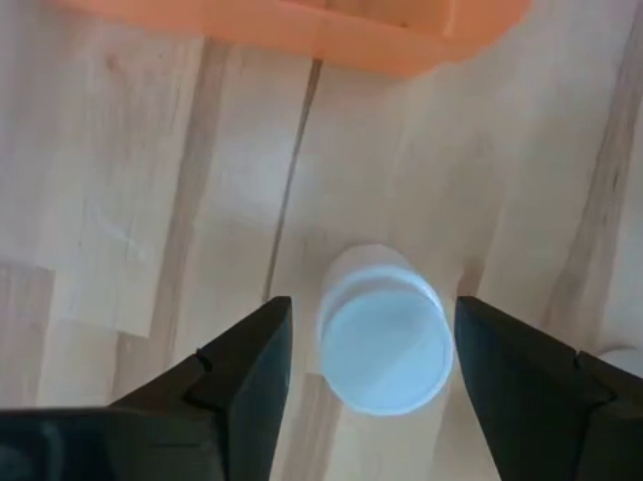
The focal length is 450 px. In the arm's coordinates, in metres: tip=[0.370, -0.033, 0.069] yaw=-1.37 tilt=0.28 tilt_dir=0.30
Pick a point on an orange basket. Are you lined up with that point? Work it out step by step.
Orange basket: at (391, 36)
Spot straight below the gripper: (371, 274)
Offset right in the picture ≈ 0.002 m
Offset up in the picture ≈ 0.073 m
Picture right, in the arm's axes = (cos(yaw), sin(yaw)) = (cos(-1.37), sin(-1.37)) = (0.199, -0.980)
Picture up, in the arm's axes = (-sin(yaw), cos(yaw)) = (0.980, 0.199)
Move = offset right * picture right + offset up * picture up = 0.002 * (0.199, -0.980) + 0.073 * (0.980, 0.199) = (0.072, 0.013) m
New position = tip + move = (0.370, -0.033) + (0.072, 0.013) = (0.442, -0.020) m
Length of the move = sqrt(0.072^2 + 0.013^2) = 0.073 m
Lined up (within 0.02 m)? 0.073 >= 0.02, so no
